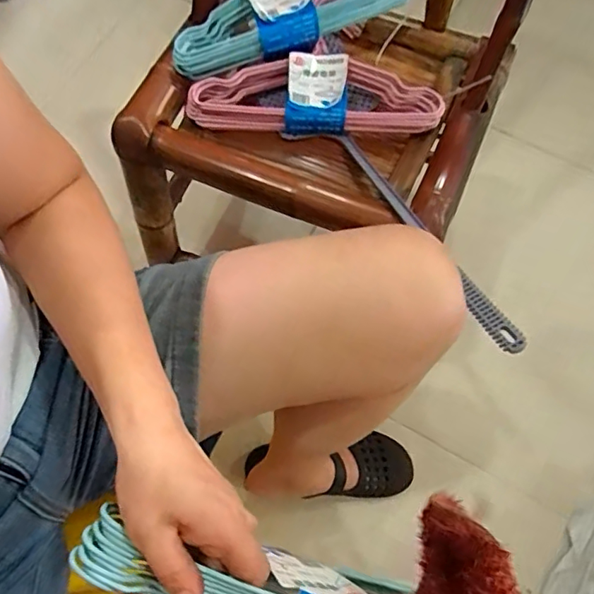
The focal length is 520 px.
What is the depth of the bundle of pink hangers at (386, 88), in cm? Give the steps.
Opposite edges: (186, 98), (441, 95)
Actual size ≈ 29.8 cm
Size in the image = sqrt((441 - 186)^2 + (98 - 95)^2) = 255 px
Depth = focal length * actual size / size in the image = 520 * 29.8 / 255 = 60.8 cm
